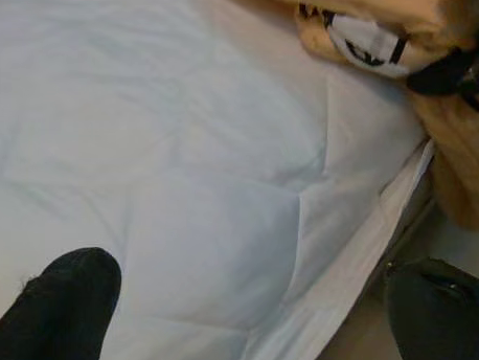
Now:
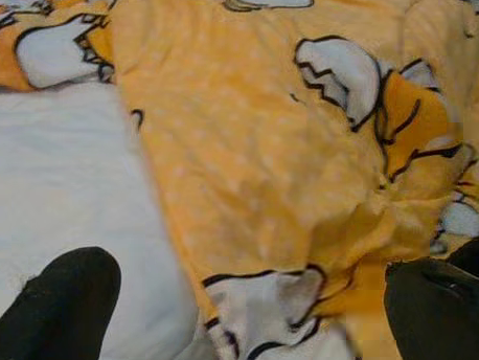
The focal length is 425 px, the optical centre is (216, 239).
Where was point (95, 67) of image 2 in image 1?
out of view
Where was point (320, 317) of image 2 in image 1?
hidden
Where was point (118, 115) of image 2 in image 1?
[201, 14]
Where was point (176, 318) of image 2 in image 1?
[268, 276]
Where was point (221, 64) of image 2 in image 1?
out of view
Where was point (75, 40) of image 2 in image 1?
out of view
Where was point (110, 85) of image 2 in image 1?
out of view
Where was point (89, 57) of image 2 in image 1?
out of view
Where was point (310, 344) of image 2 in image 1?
hidden
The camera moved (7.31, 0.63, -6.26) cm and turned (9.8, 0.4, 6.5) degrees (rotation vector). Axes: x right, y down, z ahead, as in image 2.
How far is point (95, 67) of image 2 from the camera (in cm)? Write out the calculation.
Match in image 1: out of view, so can't triangulate
Estimated depth ≈ 51.0 cm
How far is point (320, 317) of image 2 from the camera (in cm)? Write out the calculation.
Match in image 1: hidden, so can't triangulate
Estimated depth ≈ 40.4 cm
